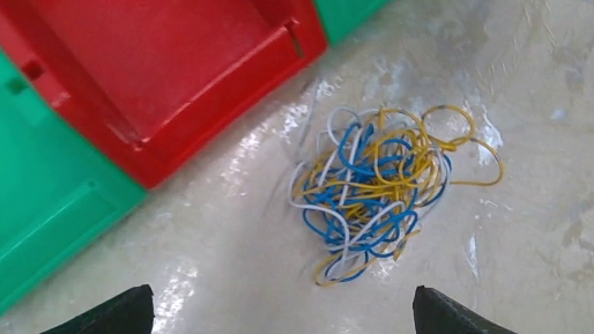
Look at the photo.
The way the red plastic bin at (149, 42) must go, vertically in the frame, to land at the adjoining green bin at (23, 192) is down.
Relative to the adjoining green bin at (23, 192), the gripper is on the right.
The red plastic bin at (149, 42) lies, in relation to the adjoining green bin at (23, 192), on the right side of it in the image.
